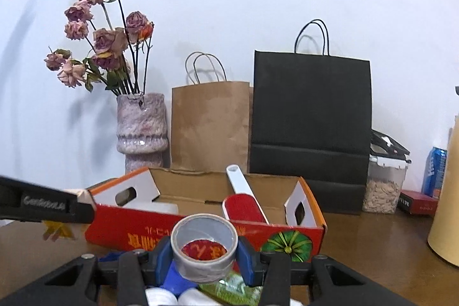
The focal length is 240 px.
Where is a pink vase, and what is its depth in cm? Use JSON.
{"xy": [142, 137], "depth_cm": 54.5}
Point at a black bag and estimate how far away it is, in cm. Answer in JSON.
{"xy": [312, 102], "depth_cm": 41.8}
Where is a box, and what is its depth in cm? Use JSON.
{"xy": [199, 197], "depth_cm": 50.9}
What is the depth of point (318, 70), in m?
0.397
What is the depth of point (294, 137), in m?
0.446
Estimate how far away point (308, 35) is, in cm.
46.3
